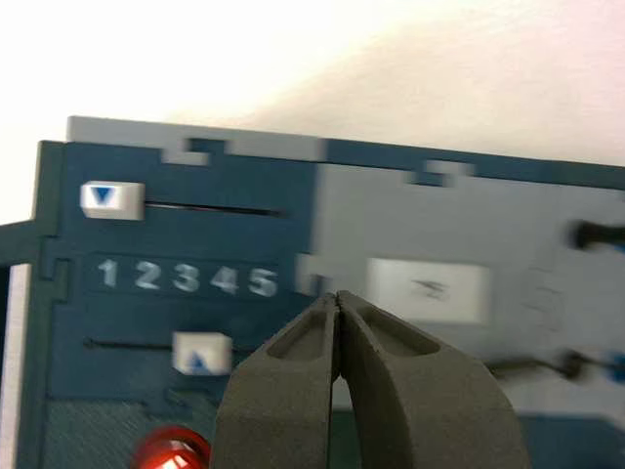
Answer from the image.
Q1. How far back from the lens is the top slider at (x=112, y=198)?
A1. Roughly 152 mm.

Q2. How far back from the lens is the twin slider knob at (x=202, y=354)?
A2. Roughly 155 mm.

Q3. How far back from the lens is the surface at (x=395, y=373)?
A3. Roughly 81 mm.

